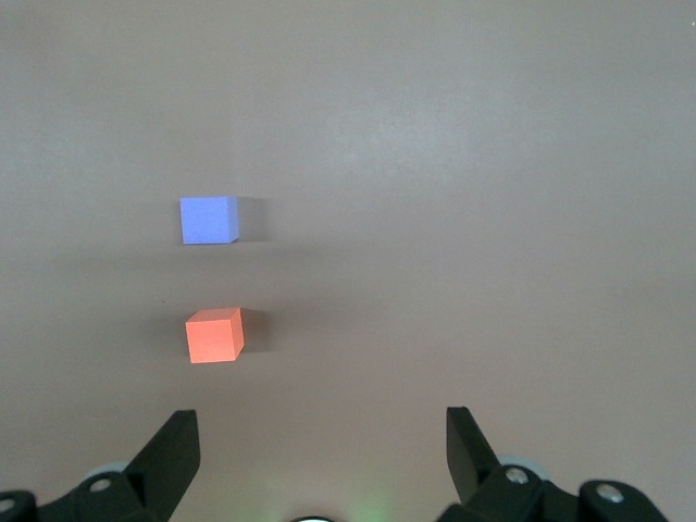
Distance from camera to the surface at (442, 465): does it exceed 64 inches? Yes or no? No
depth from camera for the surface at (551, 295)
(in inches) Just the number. 25.3
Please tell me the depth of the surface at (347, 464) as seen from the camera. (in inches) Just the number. 27.0
